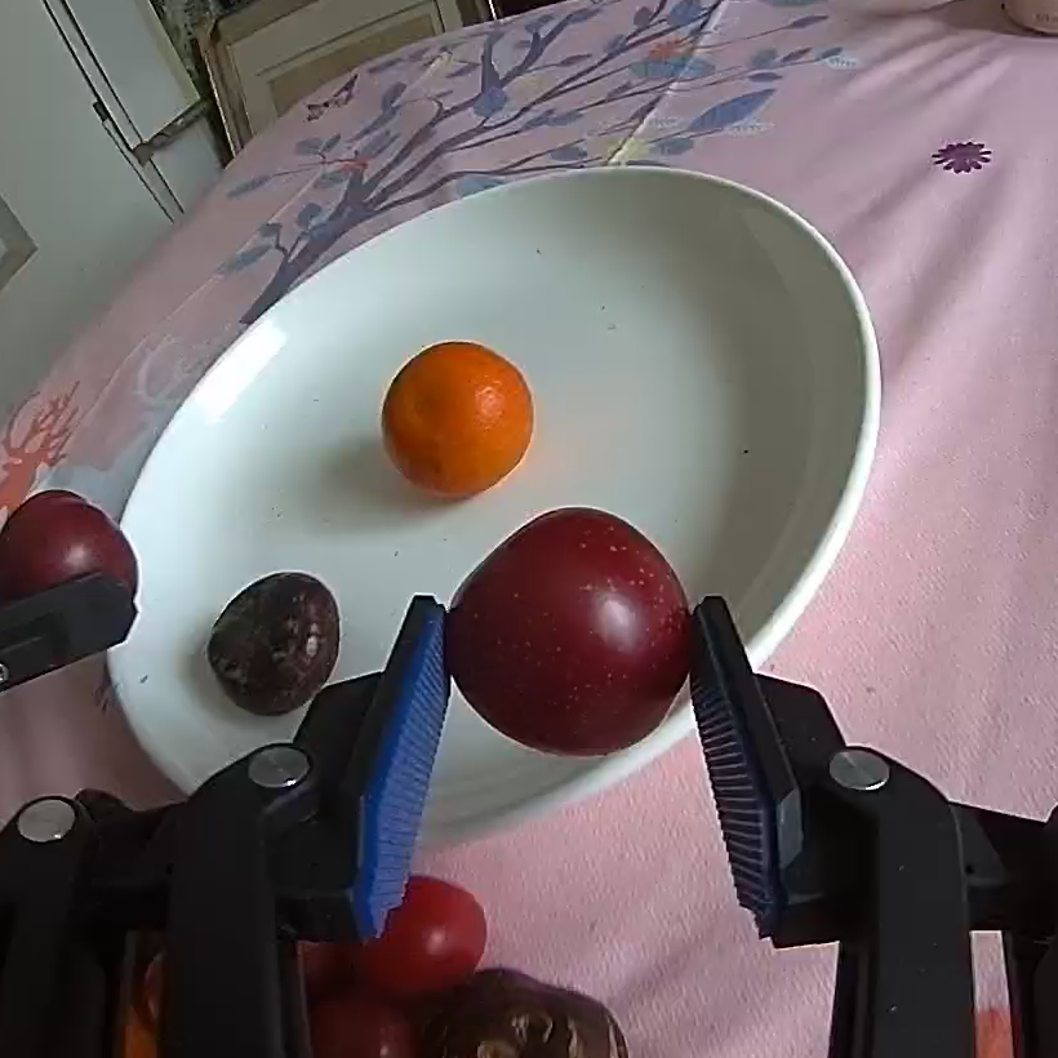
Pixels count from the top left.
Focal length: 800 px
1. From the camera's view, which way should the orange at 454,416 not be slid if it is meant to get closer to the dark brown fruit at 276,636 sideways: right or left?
Right.
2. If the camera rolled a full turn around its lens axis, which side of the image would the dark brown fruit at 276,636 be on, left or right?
Left.
